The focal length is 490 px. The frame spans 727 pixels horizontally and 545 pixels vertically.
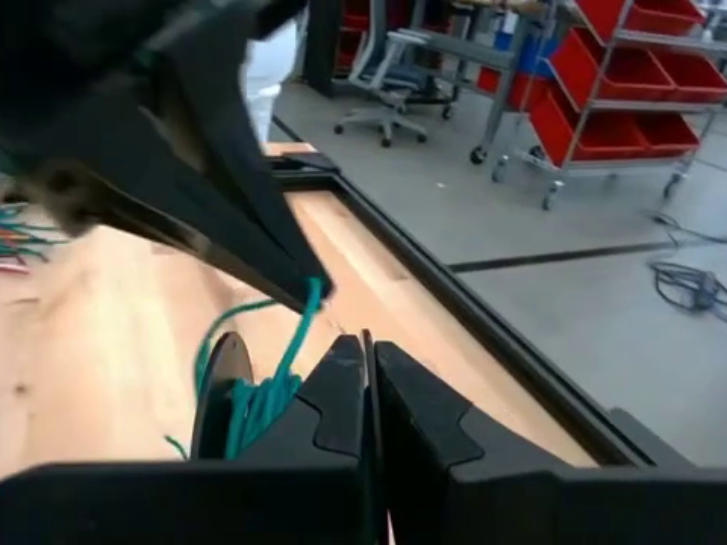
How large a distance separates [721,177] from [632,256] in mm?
2135

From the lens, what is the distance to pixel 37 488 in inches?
1.27

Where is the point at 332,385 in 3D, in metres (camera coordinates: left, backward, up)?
(0.005, -0.079, -0.018)

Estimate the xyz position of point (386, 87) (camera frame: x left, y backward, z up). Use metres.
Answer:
(-0.156, -3.433, 1.290)

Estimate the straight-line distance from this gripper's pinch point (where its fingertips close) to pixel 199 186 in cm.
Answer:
6.1

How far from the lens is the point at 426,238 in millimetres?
2331

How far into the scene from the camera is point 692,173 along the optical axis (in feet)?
13.071

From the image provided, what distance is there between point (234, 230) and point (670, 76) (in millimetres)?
3535

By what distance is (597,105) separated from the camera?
8.777 feet

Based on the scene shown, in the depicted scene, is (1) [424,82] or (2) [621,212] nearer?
(2) [621,212]

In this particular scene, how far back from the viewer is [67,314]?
1.130ft

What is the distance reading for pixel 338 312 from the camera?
406 mm

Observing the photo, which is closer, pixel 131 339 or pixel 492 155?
pixel 131 339

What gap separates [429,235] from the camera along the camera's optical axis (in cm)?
235.3

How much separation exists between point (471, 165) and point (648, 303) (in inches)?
60.85

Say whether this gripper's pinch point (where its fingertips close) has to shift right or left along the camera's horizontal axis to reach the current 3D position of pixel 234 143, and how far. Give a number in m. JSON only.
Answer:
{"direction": "left", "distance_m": 0.036}

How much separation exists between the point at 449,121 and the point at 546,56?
1.303 m

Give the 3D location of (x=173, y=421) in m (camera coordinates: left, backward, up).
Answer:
(0.114, -0.282, -0.089)

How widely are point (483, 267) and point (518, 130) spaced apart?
1.547 meters

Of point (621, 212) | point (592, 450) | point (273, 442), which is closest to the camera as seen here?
point (273, 442)

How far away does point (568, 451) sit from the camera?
0.317 meters

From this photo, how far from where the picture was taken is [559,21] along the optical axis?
290.5 cm

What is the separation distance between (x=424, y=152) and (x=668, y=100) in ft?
4.665

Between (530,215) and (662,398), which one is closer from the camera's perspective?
(662,398)

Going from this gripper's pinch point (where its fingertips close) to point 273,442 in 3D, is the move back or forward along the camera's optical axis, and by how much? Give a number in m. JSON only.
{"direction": "back", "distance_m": 0.049}

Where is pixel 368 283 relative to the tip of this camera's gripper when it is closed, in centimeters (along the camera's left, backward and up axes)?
(-0.3, -34.4, 0.9)

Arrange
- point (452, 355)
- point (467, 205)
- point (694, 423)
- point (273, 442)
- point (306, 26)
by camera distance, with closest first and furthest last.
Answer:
1. point (273, 442)
2. point (452, 355)
3. point (694, 423)
4. point (467, 205)
5. point (306, 26)
